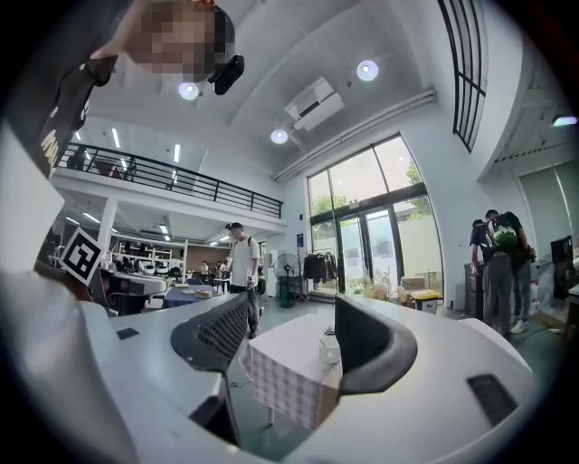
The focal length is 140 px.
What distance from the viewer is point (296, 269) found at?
4.172 metres

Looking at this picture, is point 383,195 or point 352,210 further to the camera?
point 352,210

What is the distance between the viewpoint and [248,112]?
351.1 centimetres

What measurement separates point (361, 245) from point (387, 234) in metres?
0.702

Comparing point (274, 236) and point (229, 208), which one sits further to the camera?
point (274, 236)

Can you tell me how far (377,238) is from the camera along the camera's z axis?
117.24 inches

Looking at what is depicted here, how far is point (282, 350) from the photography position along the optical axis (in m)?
0.494

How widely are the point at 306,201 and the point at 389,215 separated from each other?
2561 millimetres

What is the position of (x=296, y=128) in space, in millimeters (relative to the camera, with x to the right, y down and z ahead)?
(195, -2986, 3507)

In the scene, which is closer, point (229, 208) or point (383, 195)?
point (383, 195)

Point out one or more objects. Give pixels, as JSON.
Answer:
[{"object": "table", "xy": [289, 381]}]

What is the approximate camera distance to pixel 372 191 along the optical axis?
3.201 metres

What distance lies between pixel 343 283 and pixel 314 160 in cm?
395.1

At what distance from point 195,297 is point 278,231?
12.007 feet

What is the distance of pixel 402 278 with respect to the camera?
221.4 centimetres

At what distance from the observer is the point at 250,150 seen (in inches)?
181.29

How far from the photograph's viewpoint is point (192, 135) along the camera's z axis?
3.347 metres

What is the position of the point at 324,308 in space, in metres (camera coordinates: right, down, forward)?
(0.817, 1.876, 2.905)
